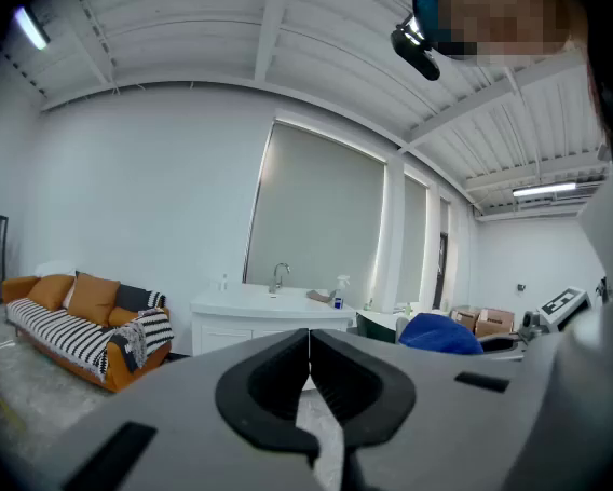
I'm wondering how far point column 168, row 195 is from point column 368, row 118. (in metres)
Point column 168, row 195 lies at a distance from point column 368, row 118 of about 2.24 metres.
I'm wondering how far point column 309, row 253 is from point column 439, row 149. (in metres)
Point column 309, row 253 lies at a distance from point column 439, row 149 of about 2.53 metres.
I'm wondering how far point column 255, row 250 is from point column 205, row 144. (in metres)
Point column 255, row 250 lies at a distance from point column 205, row 144 of about 1.12 metres.
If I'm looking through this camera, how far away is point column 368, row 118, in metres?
The z-distance from the camera to point column 368, row 118 is 1.60 metres.
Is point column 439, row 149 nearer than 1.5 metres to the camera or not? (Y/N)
N
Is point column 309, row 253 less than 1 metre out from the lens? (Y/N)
N
